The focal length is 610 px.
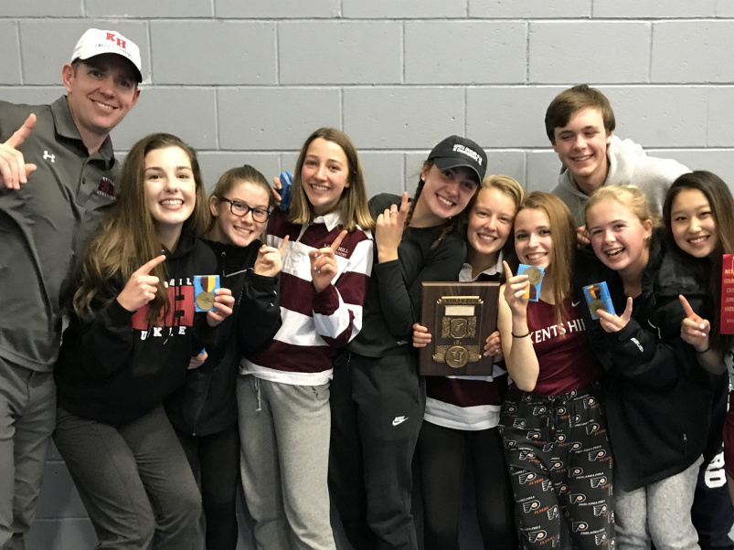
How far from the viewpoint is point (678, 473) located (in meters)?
2.30

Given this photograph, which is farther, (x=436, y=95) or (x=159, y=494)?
(x=436, y=95)

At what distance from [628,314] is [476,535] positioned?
4.44 feet

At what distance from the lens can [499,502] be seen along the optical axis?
8.01 feet

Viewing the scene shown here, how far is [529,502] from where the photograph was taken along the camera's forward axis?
7.58 feet

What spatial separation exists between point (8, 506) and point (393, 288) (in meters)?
1.48

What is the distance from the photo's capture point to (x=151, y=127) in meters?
2.75

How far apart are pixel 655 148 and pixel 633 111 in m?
0.20

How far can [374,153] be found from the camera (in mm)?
2777

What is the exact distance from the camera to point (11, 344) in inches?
79.7

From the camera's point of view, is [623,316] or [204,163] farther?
[204,163]

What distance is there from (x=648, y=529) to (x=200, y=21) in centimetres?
278

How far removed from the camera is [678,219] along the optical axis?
88.3 inches

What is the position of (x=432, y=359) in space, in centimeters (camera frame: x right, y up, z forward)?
(26, -33, 240)

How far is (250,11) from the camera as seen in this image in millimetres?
2686

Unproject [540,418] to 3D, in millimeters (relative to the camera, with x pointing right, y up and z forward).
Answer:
(671, -556, 2365)

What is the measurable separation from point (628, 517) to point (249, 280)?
1.70 meters

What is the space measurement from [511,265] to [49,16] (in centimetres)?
224

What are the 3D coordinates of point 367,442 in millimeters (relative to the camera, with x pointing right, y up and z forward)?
(0, -656, 2407)

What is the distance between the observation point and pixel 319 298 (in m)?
2.29

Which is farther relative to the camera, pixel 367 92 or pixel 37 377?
pixel 367 92
